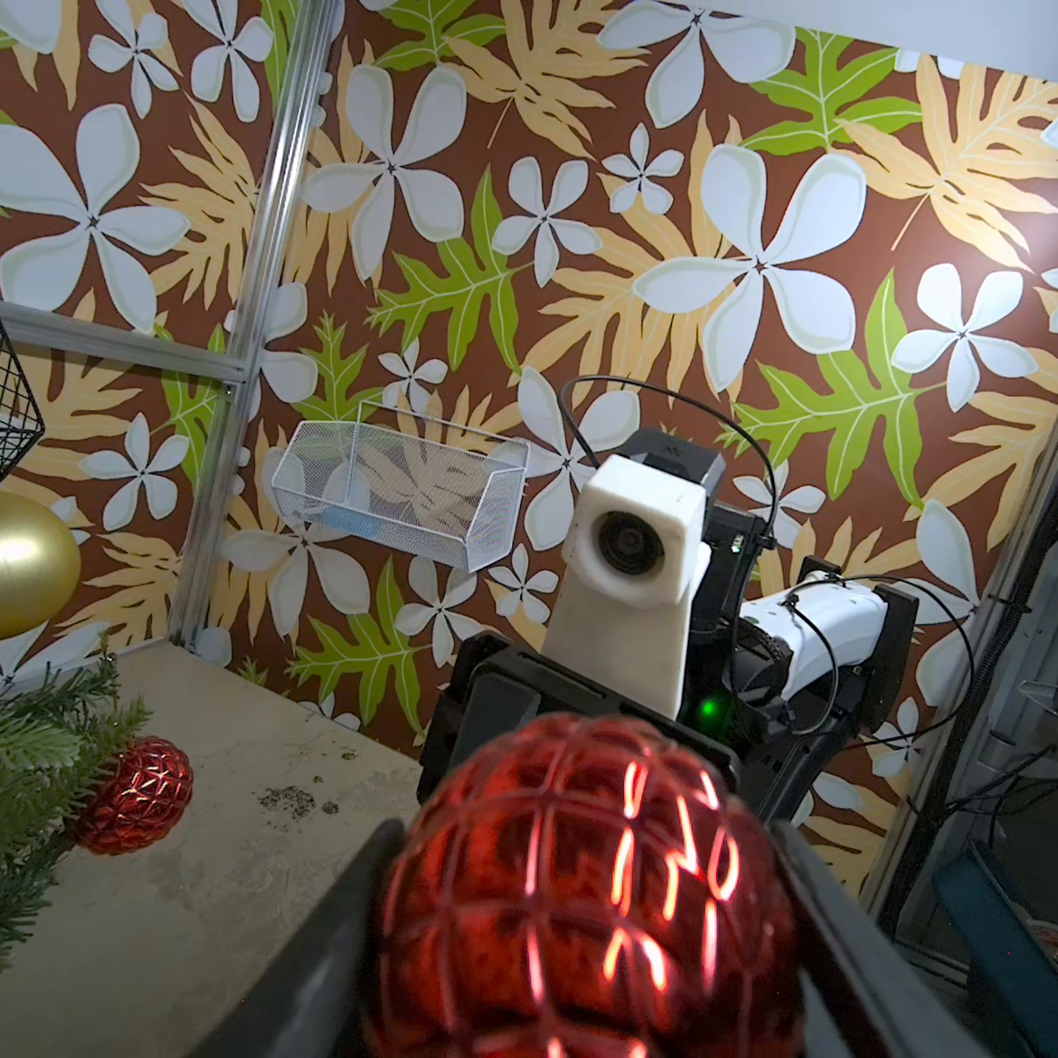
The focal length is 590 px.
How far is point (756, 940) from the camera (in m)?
0.068
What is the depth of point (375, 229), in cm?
81.2
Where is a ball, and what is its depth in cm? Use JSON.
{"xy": [584, 897], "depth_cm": 6.1}
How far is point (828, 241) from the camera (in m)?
0.677
